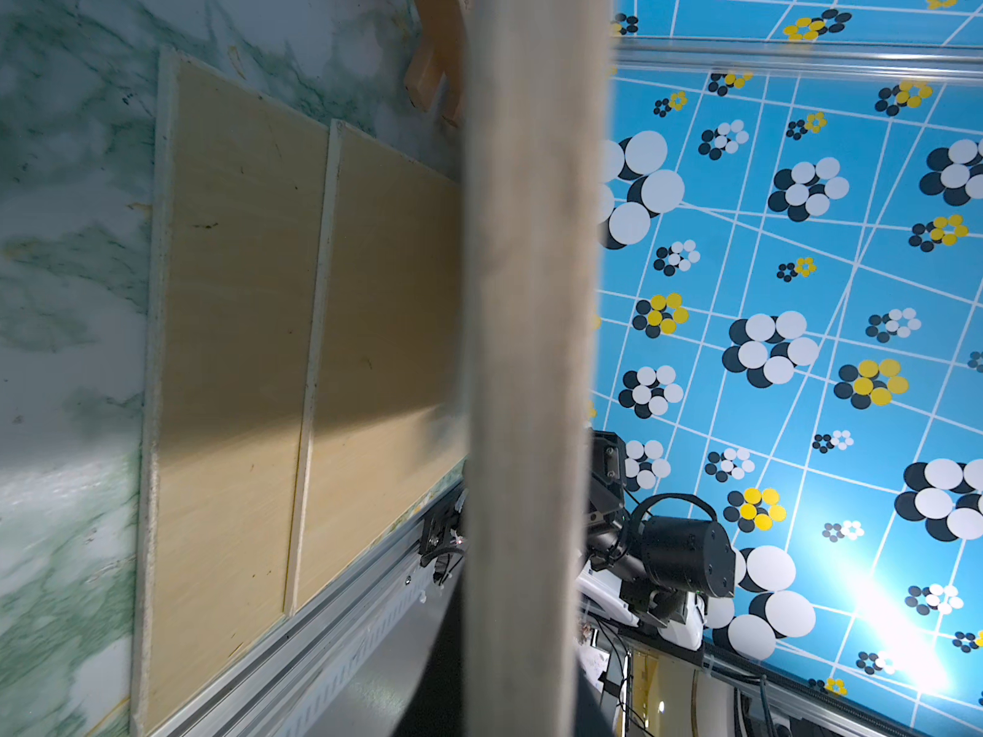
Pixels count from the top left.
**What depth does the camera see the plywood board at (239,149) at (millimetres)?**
190 millimetres

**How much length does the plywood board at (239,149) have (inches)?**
11.8 inches

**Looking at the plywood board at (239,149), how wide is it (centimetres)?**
8.6 centimetres

